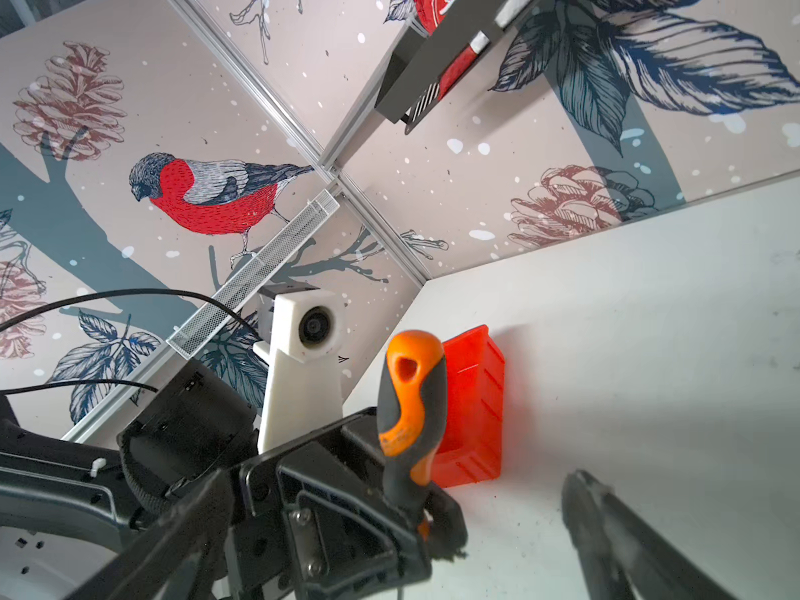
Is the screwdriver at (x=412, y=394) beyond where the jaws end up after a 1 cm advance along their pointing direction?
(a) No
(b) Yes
(b) Yes
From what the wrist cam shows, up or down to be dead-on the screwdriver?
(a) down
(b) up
(b) up
